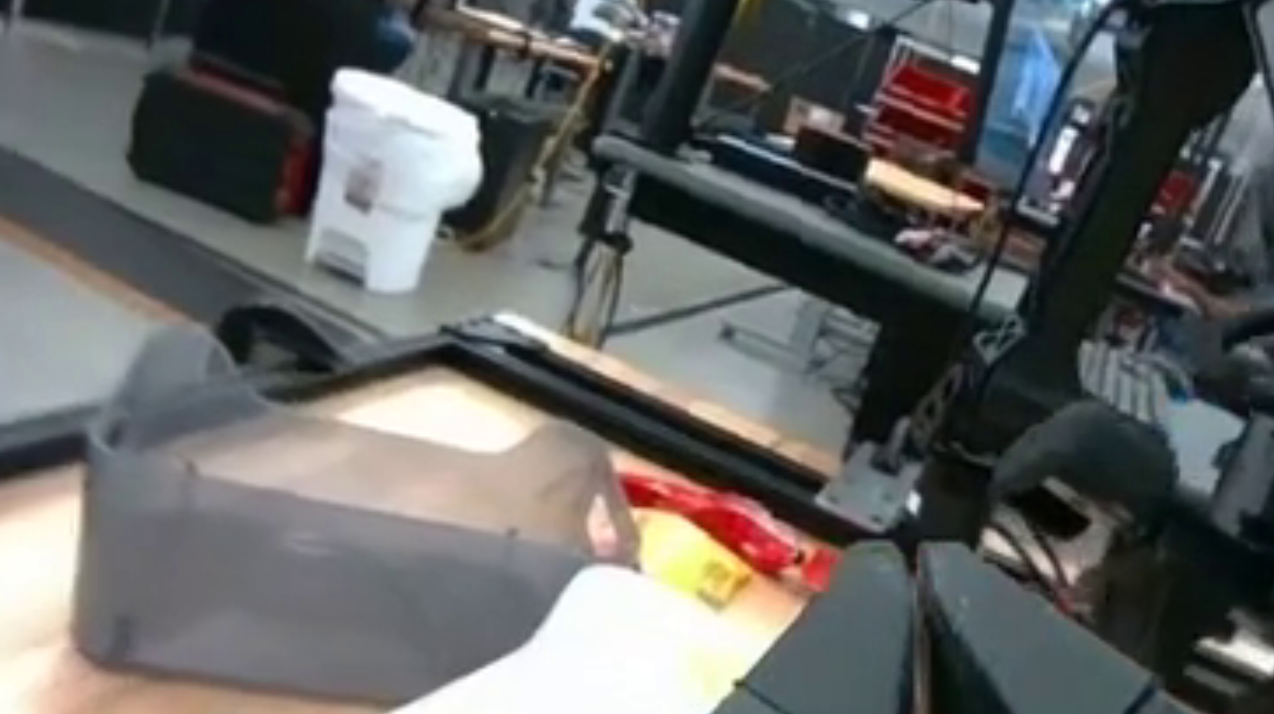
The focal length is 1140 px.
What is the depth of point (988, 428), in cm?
71.7
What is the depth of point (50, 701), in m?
0.366
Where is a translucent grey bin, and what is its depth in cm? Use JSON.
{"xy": [323, 558], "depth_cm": 39.2}
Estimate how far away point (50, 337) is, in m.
2.563
